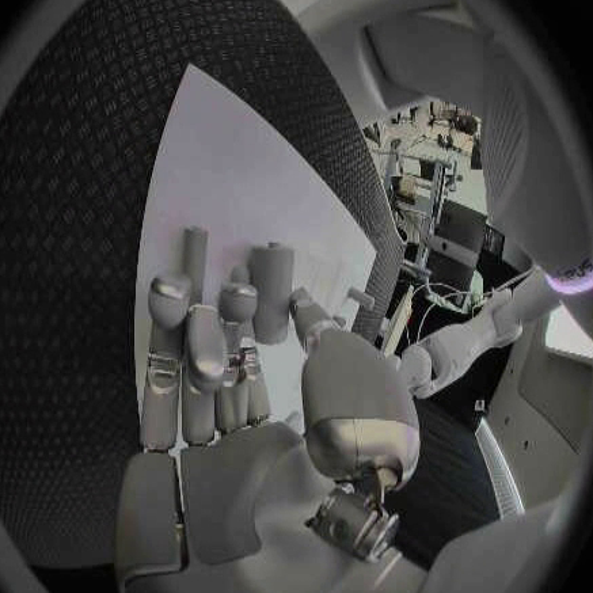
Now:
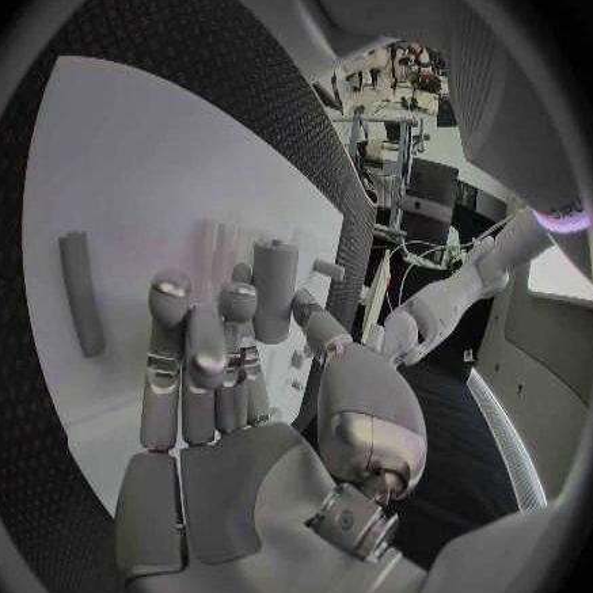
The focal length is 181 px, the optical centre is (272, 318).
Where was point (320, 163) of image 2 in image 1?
[363, 204]
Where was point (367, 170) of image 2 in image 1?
[398, 204]
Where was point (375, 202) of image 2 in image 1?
[404, 239]
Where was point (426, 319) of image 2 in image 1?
[440, 358]
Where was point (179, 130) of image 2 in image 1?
[271, 166]
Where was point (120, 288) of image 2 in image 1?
[212, 277]
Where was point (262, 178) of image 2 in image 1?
[321, 214]
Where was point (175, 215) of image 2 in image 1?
[261, 232]
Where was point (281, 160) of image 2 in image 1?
[335, 201]
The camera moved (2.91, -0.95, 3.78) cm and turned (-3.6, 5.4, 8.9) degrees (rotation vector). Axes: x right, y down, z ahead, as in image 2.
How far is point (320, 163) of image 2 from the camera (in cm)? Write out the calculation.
Match in image 1: (363, 204)
Lens distortion: too large to triangulate
Depth by eye ≈ 20.8 cm
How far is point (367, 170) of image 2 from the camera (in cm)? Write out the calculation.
Match in image 1: (398, 204)
Lens distortion: too large to triangulate
Depth by eye ≈ 101.0 cm
